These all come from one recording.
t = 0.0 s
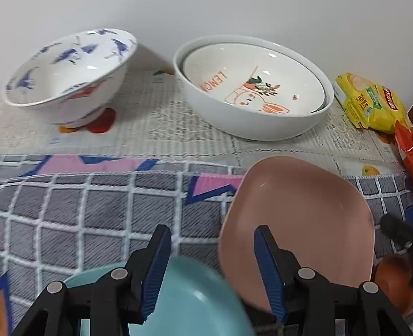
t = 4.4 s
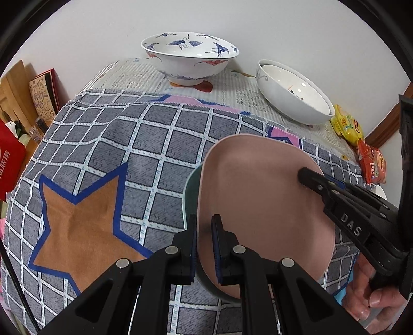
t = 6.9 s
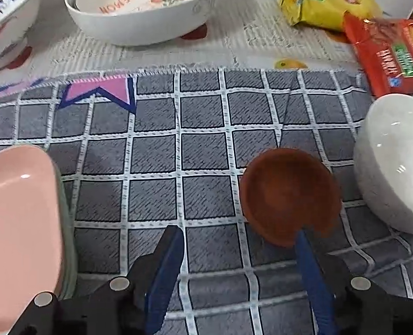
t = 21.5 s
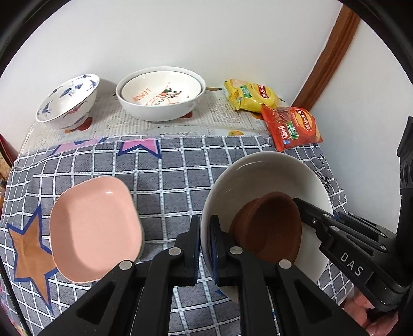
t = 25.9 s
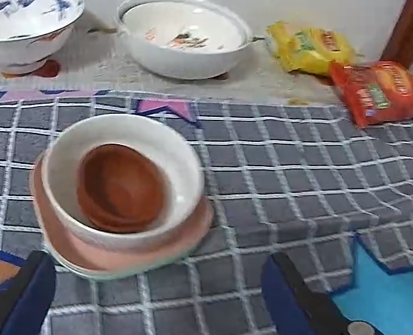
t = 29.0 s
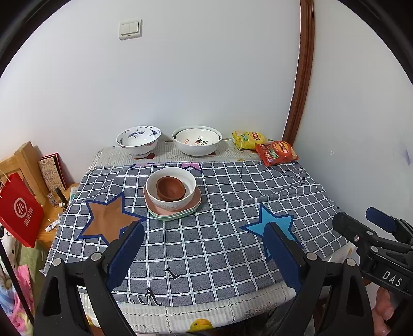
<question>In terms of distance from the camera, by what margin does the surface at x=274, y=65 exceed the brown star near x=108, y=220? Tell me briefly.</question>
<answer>That's about 8.1 inches.</answer>
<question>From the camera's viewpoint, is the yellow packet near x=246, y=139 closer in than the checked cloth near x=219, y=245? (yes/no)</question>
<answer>No</answer>
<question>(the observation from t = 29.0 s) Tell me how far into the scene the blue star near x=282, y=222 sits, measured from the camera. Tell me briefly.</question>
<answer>Looks like 15.4 inches.</answer>
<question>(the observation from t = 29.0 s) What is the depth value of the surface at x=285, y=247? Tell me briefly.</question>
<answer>It's about 3.2 inches away.</answer>
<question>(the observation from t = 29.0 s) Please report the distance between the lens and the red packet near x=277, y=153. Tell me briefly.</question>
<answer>The red packet near x=277, y=153 sits about 23.0 inches away.</answer>
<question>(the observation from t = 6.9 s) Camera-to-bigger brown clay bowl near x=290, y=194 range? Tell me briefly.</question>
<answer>Approximately 7.3 inches.</answer>
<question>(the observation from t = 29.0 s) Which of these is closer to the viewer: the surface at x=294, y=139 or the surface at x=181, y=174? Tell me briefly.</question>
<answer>Going with the surface at x=181, y=174.</answer>
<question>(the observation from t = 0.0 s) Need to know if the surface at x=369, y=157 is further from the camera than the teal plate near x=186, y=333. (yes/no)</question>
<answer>Yes</answer>
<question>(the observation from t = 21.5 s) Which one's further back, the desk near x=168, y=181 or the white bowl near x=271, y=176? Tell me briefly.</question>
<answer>It's the desk.</answer>
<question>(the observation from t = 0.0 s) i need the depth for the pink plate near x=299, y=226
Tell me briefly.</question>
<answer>7.5 inches, roughly.</answer>
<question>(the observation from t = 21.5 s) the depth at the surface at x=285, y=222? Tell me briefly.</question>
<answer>It's roughly 4.8 inches from the lens.</answer>
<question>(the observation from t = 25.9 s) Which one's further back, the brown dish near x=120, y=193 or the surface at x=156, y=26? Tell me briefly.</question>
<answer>The surface at x=156, y=26 is more distant.</answer>
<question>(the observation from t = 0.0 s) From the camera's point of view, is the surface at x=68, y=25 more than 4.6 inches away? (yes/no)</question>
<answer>Yes</answer>
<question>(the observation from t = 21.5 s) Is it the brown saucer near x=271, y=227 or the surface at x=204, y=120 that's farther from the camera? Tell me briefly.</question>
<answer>I think the surface at x=204, y=120.</answer>
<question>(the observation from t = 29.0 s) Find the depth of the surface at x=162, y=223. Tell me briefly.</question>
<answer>Maybe 14.4 inches.</answer>
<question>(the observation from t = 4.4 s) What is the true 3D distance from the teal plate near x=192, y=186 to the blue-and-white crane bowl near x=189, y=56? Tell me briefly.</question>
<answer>Approximately 7.1 inches.</answer>
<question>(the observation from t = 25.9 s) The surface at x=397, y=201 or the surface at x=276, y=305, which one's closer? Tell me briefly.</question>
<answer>It looks like the surface at x=276, y=305 is nearer.</answer>
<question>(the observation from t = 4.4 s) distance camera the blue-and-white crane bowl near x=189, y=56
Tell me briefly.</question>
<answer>Maybe 6.8 inches.</answer>
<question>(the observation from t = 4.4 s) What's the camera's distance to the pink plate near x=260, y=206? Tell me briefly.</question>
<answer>That's 5.9 inches.</answer>
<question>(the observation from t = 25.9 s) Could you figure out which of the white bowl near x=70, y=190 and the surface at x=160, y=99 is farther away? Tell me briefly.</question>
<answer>The surface at x=160, y=99 is further.</answer>
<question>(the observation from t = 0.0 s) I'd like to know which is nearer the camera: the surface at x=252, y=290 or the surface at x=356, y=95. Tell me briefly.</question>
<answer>The surface at x=252, y=290, I think.</answer>
